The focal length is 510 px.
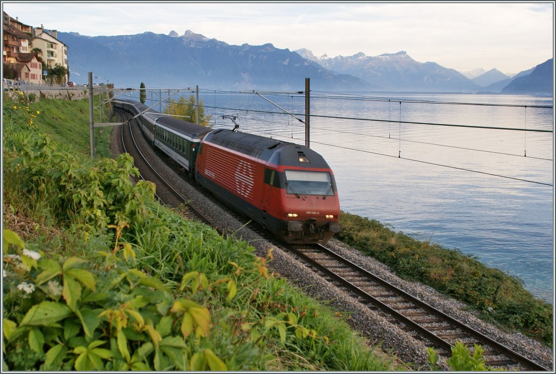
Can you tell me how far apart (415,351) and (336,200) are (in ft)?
22.9

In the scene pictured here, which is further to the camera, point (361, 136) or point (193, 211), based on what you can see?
point (361, 136)

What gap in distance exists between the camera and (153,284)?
473 cm

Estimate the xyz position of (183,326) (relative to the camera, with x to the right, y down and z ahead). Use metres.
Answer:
(-0.80, 1.17, 4.28)

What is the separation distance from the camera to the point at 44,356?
439 cm

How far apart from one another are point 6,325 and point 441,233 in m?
33.7

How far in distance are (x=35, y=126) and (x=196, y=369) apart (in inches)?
709

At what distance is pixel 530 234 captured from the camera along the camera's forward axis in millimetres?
35438

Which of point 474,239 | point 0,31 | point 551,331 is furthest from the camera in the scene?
point 474,239

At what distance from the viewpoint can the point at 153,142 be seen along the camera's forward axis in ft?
135

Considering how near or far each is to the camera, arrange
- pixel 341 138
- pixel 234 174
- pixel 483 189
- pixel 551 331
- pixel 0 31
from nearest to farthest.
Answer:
pixel 0 31 → pixel 551 331 → pixel 234 174 → pixel 483 189 → pixel 341 138

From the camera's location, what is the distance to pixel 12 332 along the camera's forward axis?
14.3 feet

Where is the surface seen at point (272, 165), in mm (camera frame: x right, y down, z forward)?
(-161, -688, 15930)

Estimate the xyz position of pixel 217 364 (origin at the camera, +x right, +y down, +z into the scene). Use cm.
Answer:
(-50, 146, 419)

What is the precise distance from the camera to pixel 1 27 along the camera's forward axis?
838 centimetres

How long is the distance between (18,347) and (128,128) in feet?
196

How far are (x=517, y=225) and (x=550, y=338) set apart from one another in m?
28.2

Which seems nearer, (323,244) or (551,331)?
(551,331)

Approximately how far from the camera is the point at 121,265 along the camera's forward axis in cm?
603

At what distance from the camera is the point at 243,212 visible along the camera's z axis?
59.9ft

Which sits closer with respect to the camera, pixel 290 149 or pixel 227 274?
pixel 227 274

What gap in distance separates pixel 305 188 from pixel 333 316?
6547 mm

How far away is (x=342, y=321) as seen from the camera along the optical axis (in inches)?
365
